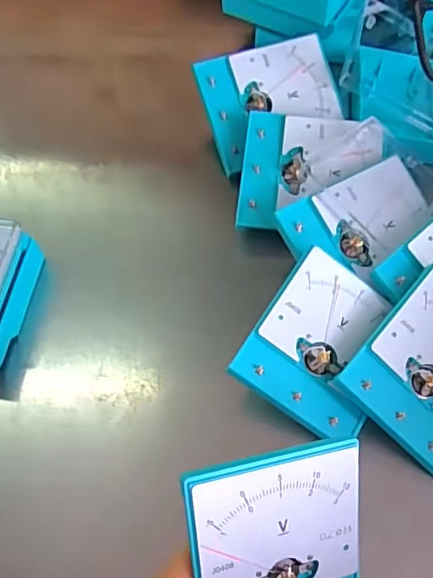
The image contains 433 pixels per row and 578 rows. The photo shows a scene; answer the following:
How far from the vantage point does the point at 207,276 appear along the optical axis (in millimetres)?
435

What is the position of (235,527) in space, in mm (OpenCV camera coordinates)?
(9, 119, 239)

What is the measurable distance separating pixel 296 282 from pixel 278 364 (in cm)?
6.0

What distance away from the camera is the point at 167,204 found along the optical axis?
1.577 feet

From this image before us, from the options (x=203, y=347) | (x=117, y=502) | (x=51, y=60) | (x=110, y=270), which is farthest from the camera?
(x=51, y=60)

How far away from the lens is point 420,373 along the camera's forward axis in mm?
330

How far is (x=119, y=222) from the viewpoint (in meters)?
0.468

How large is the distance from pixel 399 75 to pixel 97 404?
40.3 cm

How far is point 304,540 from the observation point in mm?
254

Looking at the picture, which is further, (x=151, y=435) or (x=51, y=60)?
(x=51, y=60)

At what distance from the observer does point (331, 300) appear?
1.193ft

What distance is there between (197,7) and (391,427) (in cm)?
47.0

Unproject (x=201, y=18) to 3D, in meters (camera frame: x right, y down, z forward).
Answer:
(-0.009, -0.251, 0.596)

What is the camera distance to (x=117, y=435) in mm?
360

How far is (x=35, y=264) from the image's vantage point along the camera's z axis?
43.4 cm

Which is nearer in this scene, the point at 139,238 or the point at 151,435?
the point at 151,435

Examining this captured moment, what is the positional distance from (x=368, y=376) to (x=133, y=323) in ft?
0.600

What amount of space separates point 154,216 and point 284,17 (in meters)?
0.216

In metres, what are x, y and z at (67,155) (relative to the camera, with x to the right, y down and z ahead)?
(-0.127, -0.106, 0.515)

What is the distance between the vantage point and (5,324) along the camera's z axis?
0.401m

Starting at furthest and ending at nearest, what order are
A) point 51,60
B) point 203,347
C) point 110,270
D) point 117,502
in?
1. point 51,60
2. point 110,270
3. point 203,347
4. point 117,502

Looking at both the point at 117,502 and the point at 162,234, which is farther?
the point at 162,234

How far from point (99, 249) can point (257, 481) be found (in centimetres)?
26.5
